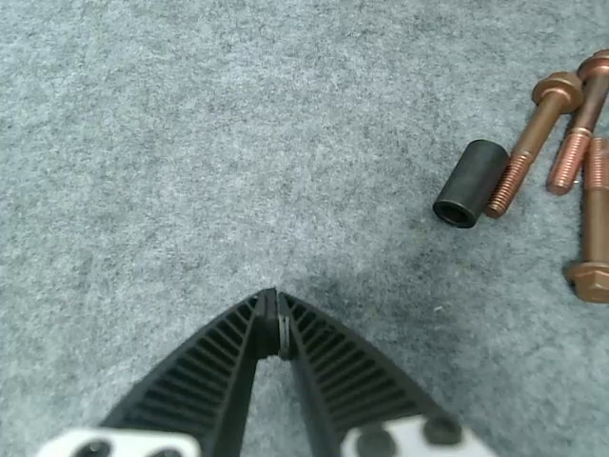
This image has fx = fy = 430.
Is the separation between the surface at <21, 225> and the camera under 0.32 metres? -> yes
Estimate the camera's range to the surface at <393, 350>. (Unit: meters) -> 0.160
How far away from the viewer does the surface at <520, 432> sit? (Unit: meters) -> 0.149
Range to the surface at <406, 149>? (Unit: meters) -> 0.194
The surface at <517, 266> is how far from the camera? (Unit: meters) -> 0.173
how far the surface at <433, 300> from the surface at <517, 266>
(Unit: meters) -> 0.038
